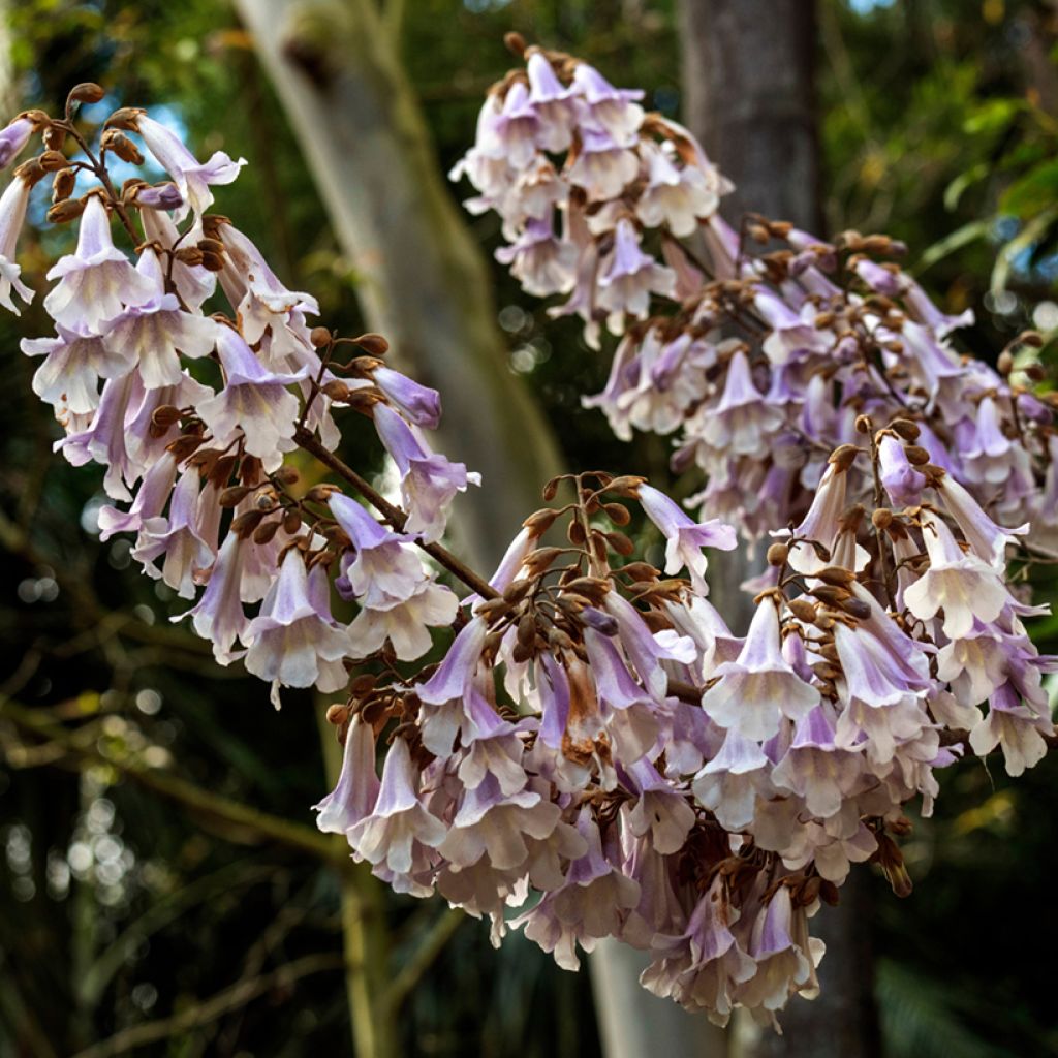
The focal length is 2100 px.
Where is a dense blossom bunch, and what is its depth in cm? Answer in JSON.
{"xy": [570, 630], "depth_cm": 71.5}
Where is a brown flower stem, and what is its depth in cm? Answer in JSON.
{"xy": [394, 515], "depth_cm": 74.6}
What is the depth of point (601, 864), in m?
0.711
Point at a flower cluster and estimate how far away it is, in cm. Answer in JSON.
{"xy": [587, 187], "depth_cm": 106.5}
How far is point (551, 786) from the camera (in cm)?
70.1
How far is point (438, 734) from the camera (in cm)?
70.0
